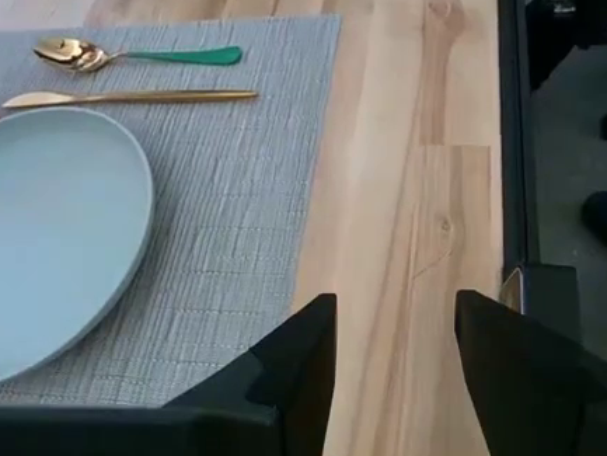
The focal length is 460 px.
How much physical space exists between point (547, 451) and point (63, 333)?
282 mm

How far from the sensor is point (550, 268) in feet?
0.623

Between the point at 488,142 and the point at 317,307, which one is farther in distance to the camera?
the point at 488,142

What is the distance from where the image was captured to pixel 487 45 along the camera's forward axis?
1.074 feet

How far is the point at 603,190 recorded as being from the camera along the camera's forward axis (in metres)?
1.006

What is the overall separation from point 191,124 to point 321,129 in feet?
0.328

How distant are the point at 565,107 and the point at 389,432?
1.187 metres

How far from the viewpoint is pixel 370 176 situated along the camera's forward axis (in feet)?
0.969

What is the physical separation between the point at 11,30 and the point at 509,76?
1.467 ft

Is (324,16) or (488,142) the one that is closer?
(488,142)

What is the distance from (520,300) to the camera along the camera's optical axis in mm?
189

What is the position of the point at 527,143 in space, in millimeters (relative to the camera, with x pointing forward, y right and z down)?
(281, 146, -55)

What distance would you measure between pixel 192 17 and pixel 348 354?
1.066ft

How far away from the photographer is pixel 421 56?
0.335 meters

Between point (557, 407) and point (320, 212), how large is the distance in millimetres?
236

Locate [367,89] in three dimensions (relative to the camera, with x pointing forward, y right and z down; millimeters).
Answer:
(331, 48, -102)

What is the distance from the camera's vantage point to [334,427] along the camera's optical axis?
0.231 m

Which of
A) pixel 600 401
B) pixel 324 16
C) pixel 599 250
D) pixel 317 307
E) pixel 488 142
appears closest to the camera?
pixel 600 401

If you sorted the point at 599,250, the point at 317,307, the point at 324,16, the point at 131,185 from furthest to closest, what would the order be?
the point at 599,250 → the point at 324,16 → the point at 131,185 → the point at 317,307

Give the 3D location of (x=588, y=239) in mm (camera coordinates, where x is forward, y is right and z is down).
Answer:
(969, 652, 25)

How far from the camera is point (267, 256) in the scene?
0.933ft

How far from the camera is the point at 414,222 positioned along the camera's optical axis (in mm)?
274

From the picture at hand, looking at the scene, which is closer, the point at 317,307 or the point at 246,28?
the point at 317,307
